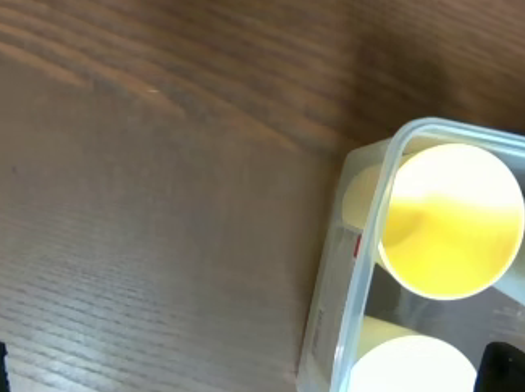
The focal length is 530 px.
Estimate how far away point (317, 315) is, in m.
0.318
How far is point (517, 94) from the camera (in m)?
0.353
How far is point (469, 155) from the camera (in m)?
0.253
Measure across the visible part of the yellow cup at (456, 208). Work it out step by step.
Real span ≈ 7.9 cm
Edge pixels: (438, 299), (469, 146)
Apparent span = √((469 - 438)² + (299 - 146)²) = 156 px
